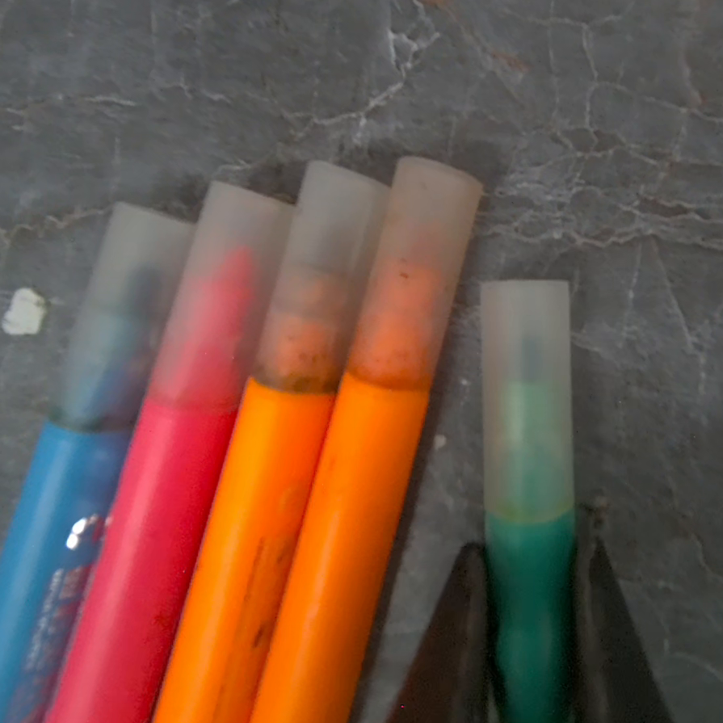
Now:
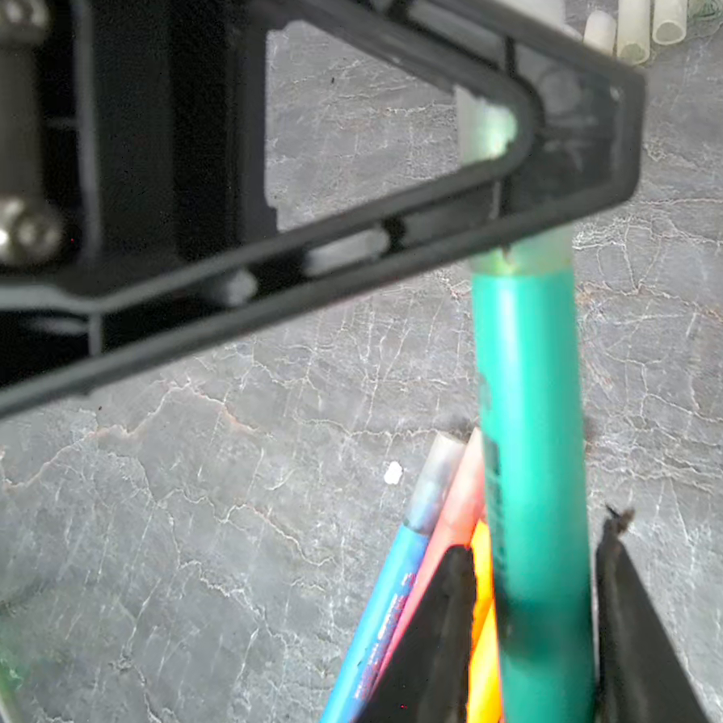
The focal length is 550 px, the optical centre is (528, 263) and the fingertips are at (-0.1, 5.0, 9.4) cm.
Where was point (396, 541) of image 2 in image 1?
[37, 454]
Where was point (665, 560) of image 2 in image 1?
[650, 385]
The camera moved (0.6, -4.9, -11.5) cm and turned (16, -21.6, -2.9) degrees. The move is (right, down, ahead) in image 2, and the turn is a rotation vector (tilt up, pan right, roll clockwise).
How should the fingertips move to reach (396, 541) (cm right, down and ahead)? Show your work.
Match in image 1: (37, 454)
Lens distortion: small
With the camera's turn undone = (37, 454) rotated by (-16, 21.6, 2.9) degrees = (281, 562)
Shift in x = 281 − 396 = -115 px
Pixels from centre = 281 − 528 = -247 px
Depth = (focal length × move right − pixels from centre × move ahead) / shift = (550 × 0.6 − (-247) × (-11.5)) / (-115) = (330 − 2840.5) / (-115) = -2510.5 / (-115) = 21.8 cm
Right of the camera ≈ -5.3 cm
Down from the camera ≈ 10.4 cm
From the fingertips = (right, down, depth) − fingertips = (-5.3, 10.4, 21.8) − (-0.1, 5.0, 9.4) = (-5.2, 5.4, 12.4) cm
Would the fingertips close on that exact spot? no
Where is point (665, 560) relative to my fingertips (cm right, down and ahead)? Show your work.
Match in image 1: (650, 385)
Lens distortion: small
With the camera's turn undone = (650, 385) rotated by (-16, 21.6, 2.9) degrees = (923, 622)
Shift in x = 923 − 665 = 258 px
Pixels from centre = 923 − 528 = 395 px
Depth = (focal length × move right − pixels from centre × move ahead) / shift = (550 × 0.6 − 395 × (-11.5)) / 258 = (330 − (-4542.5)) / 258 = 4872.5 / 258 = 18.9 cm
Right of the camera ≈ 4.7 cm
Down from the camera ≈ 9.6 cm
From the fingertips = (right, down, depth) − fingertips = (4.7, 9.6, 18.9) − (-0.1, 5.0, 9.4) = (4.8, 4.6, 9.5) cm
Would the fingertips close on that exact spot? no
